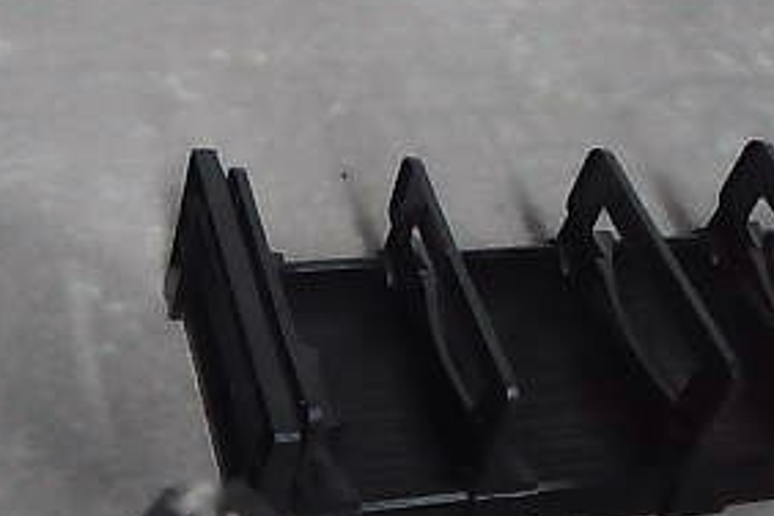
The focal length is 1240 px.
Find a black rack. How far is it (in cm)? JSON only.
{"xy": [435, 388], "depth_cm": 45.6}
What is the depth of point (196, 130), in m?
0.55
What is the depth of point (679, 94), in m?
0.62
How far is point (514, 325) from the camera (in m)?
0.49
